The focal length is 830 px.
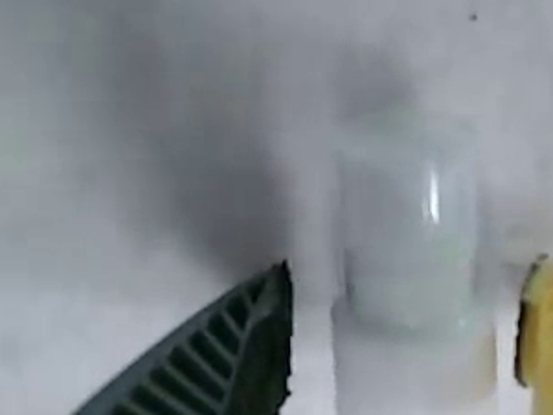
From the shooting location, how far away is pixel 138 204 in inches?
5.40

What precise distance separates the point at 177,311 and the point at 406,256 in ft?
0.142

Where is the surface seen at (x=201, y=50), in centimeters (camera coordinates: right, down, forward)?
(-1.1, -2.4, 12.7)

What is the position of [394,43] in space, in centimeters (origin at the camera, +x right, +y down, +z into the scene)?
(1.8, -2.5, 12.5)

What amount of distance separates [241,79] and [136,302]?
43mm

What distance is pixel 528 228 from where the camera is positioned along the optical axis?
13.6cm

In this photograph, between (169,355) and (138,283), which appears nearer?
(169,355)

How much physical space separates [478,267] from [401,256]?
0.071 ft

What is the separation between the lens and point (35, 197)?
5.37 inches

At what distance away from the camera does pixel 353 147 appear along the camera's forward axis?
128 mm

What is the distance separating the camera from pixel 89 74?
12.9cm

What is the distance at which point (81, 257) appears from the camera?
0.141 metres

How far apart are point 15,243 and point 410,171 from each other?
2.57 inches

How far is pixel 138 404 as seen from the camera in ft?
0.344

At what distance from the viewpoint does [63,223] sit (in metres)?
0.138

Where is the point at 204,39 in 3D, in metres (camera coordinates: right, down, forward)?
(-0.011, -0.026, 0.126)

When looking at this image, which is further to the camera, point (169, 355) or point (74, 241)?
point (74, 241)

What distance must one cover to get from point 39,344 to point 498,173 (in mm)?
83

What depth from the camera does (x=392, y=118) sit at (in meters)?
0.129
